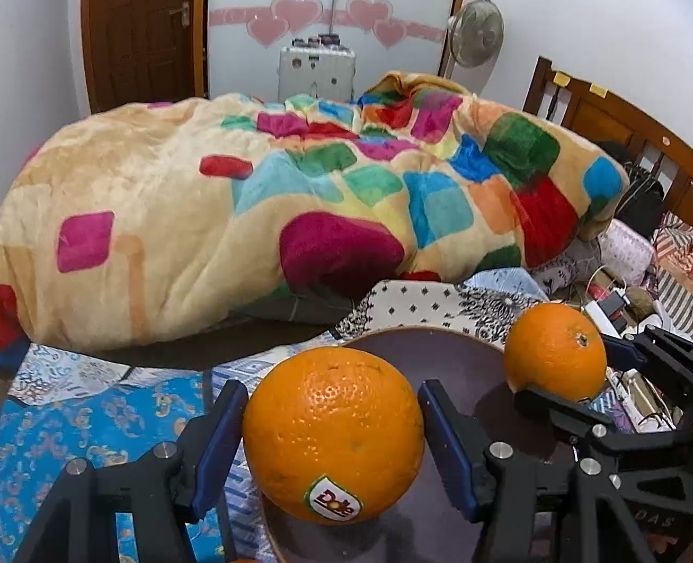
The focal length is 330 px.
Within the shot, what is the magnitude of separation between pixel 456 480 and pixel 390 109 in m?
1.00

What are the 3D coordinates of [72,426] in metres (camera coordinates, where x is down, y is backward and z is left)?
(0.095, -0.145, 0.186)

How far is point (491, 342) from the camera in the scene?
0.23 metres

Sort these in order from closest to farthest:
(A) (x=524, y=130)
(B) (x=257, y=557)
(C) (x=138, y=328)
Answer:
1. (B) (x=257, y=557)
2. (C) (x=138, y=328)
3. (A) (x=524, y=130)

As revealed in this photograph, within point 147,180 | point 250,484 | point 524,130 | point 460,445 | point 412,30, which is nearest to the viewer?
point 460,445

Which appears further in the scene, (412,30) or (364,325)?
(412,30)

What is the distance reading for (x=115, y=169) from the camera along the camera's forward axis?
40.1 centimetres

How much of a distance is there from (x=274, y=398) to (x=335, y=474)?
30 millimetres

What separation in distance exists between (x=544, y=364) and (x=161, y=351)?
0.38 meters

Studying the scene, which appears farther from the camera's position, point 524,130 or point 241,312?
point 524,130

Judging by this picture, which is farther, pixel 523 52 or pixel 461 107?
pixel 523 52

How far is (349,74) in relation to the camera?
133.2cm

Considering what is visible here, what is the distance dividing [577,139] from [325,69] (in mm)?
1215

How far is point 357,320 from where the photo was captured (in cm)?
33.1

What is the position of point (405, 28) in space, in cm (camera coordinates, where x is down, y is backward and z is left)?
(-153.8, -150.5, -37.0)

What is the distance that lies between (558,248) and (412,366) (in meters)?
0.46

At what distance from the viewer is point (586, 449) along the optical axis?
9.3 cm

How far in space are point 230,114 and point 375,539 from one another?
79.4 centimetres

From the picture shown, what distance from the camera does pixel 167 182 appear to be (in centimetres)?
38.2

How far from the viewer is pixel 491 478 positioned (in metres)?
0.06

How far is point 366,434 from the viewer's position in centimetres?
8.6

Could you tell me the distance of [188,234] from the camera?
0.35 m

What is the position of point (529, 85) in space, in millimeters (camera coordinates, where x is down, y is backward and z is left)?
(-1011, -1242, -931)
